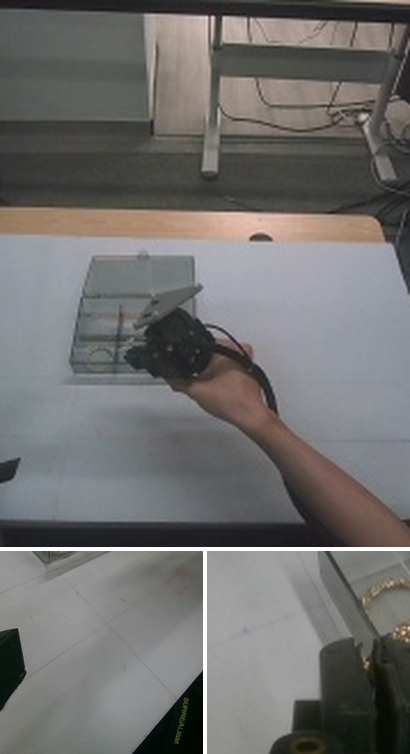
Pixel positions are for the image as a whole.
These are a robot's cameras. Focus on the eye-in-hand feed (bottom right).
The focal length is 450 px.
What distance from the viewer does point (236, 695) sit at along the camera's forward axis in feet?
0.695

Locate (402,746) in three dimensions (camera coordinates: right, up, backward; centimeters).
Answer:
(1.6, -1.6, -7.6)

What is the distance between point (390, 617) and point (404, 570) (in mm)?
30

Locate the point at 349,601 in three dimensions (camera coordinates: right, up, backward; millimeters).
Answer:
(18, 22, -188)

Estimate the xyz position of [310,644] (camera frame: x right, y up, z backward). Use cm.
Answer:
(0.1, 0.4, -22.2)

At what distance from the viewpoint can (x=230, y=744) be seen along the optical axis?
0.659 feet

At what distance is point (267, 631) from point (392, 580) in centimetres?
7.0

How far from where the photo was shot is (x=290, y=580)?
240 mm

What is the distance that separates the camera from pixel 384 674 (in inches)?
3.63

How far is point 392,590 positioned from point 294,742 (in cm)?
16.9

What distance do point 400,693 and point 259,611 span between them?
160 millimetres

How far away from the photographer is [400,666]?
92 millimetres

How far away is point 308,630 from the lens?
22.5 cm

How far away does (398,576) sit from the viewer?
232 millimetres

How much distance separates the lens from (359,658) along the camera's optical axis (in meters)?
0.103

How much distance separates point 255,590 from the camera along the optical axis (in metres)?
0.239
